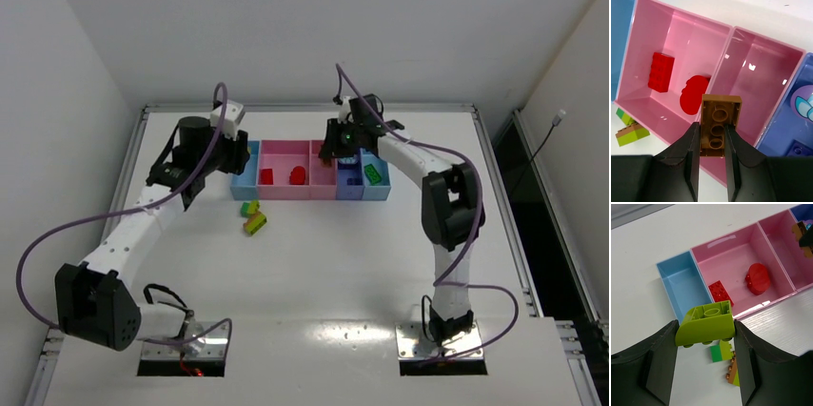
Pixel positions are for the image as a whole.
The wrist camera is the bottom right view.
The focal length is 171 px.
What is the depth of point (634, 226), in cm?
43.5
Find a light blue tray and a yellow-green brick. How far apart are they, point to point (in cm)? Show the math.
Light blue tray: at (677, 281), depth ≈ 39.5 cm
Yellow-green brick: at (706, 323), depth ≈ 12.4 cm
Difference in the image plane ≈ 10.2 cm
Depth difference = 39.5 − 12.4 = 27.1 cm
Total distance = √(difference in the image plane² + depth difference²) = √(10.2² + 27.1²) = 29.0 cm
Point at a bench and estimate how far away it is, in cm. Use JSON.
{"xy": [620, 298], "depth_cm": 39.3}
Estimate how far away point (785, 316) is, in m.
0.38
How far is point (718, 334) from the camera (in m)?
0.13
